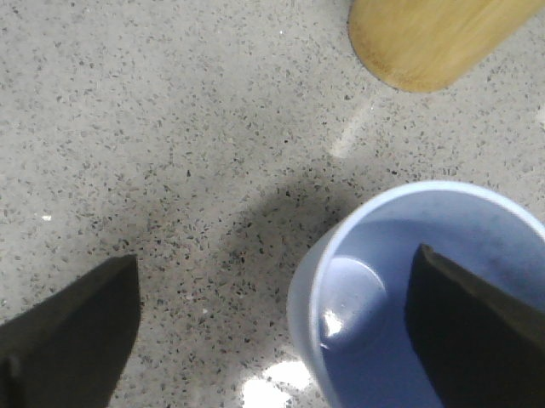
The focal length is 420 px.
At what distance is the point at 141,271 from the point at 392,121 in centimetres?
15.7

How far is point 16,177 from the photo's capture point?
8.08 inches

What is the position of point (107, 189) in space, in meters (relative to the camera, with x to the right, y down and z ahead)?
(-0.083, 0.002, 0.209)

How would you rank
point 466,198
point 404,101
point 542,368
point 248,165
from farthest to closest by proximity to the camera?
point 404,101
point 248,165
point 466,198
point 542,368

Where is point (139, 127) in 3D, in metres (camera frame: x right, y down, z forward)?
(-0.070, -0.030, 0.219)

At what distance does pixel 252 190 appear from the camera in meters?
0.218

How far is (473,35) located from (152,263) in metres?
0.180

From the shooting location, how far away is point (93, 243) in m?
0.202

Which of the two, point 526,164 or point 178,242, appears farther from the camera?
point 526,164

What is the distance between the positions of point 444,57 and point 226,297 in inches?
6.21

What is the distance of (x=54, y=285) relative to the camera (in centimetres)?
19.6

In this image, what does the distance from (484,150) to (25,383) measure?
0.243m

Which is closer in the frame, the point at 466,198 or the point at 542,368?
the point at 542,368

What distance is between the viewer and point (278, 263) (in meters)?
0.211

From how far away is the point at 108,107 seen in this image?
0.219 meters

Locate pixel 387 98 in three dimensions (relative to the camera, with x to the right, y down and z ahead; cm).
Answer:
(6.6, -5.0, 24.1)

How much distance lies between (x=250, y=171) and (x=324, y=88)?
0.065 m

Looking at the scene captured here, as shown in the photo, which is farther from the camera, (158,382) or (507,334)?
(158,382)

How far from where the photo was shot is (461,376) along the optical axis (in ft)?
0.279

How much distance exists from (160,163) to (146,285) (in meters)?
0.061

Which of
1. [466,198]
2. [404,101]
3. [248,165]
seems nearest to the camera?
[466,198]

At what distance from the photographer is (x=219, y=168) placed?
0.219 meters

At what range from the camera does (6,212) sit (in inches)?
7.91
